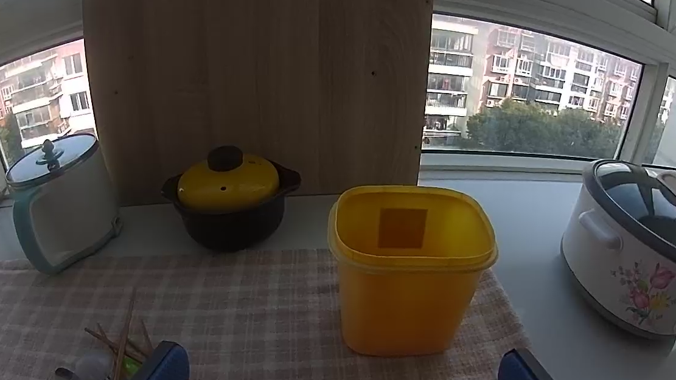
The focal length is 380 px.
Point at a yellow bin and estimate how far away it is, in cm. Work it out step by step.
Pixel: (443, 248)
Endpoints: (412, 186), (412, 354)
Span in pixels = 354 - 186 = 168 px
Real span ≈ 17.1 cm
Depth = focal length · real span / span in pixels = 380 · 17.1 / 168 = 38.7 cm
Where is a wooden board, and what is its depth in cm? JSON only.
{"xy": [284, 53], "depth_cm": 50.3}
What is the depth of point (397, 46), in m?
0.513
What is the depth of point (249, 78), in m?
0.516
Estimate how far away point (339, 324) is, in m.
0.410
